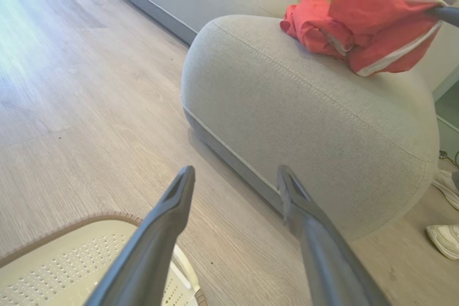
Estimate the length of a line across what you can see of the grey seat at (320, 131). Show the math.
Real size: about 54.6 cm
Edge pixels: (182, 79), (432, 174)
Size in the image = sqrt((432 - 182)^2 + (174 - 79)^2) = 267 px
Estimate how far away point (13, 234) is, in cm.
35.2
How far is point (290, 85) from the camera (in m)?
0.374
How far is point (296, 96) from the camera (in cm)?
37.0
